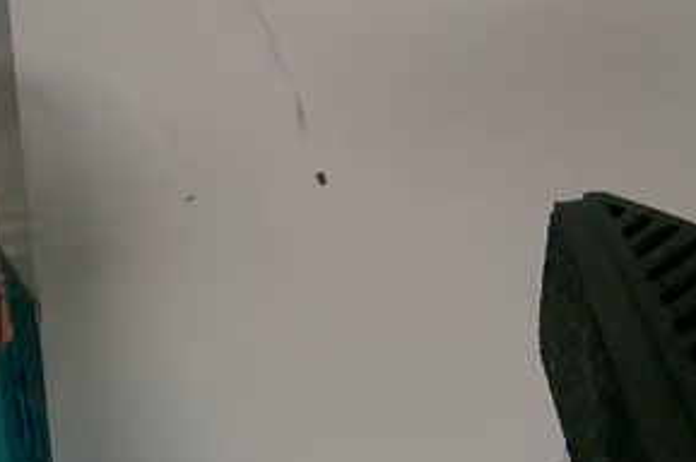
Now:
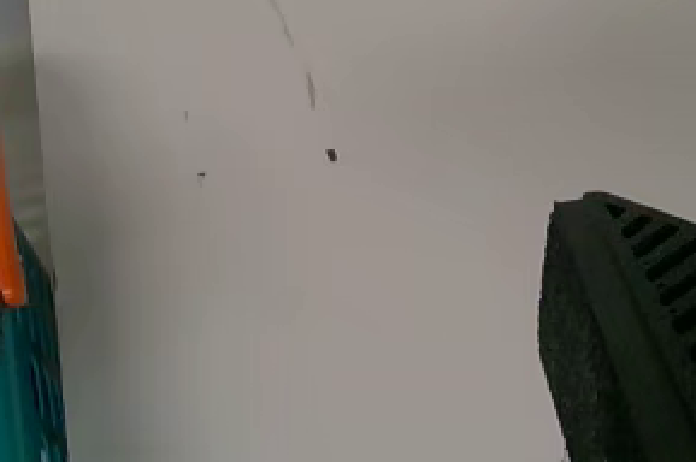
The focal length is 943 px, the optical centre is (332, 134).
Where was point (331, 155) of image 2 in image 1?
[320, 178]
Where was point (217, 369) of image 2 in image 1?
[205, 398]
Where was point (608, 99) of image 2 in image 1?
[600, 120]
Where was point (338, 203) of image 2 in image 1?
[327, 227]
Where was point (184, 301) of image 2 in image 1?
[171, 329]
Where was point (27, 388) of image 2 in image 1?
[11, 423]
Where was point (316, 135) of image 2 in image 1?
[305, 156]
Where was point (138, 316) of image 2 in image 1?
[124, 344]
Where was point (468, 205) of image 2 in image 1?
[459, 229]
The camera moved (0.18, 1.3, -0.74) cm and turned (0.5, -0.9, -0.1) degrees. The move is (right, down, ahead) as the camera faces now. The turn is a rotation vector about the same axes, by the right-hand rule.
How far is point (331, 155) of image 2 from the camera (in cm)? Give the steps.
Same point in image 1: (320, 178)
Lens distortion: small
With the camera's turn undone = (320, 178) rotated by (-0.5, 0.9, 0.1) degrees = (335, 186)
Parallax in y = 186 - 155 = 31 px
Pixels from centre = 186 - 134 = 52 px
Depth = (focal length · move down - pixels from centre · move ahead) / parallax = (943 · 1.3 - 52 · (-0.74)) / 31 = (1225.9 - (-38.48)) / 31 = 1264.38 / 31 = 40.8 cm
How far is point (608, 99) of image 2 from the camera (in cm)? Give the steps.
Same point in image 1: (600, 120)
Lens distortion: small
With the camera's turn undone = (600, 120) rotated by (-0.5, 0.9, 0.1) degrees = (616, 129)
Parallax in y = 129 - 99 = 30 px
Pixels from centre = 129 - 134 = -5 px
Depth = (focal length · move down - pixels from centre · move ahead) / parallax = (943 · 1.3 - (-5) · (-0.74)) / 30 = (1225.9 - 3.7) / 30 = 1222.2 / 30 = 40.7 cm
